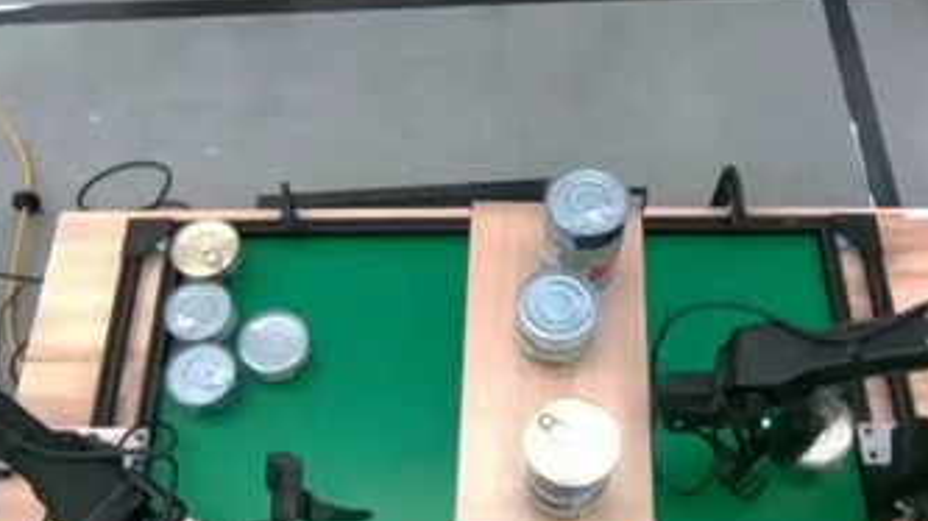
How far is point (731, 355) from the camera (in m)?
0.807
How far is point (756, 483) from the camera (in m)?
0.933
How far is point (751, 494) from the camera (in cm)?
93.5
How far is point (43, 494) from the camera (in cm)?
70.2
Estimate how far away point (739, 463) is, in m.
0.945
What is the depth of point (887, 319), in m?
0.732
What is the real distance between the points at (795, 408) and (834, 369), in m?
0.082
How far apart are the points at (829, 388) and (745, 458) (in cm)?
11.3
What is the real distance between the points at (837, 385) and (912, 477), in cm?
11.7
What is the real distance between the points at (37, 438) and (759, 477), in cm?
68.5
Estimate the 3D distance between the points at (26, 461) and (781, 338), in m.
0.638
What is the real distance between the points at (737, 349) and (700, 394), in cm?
7.7
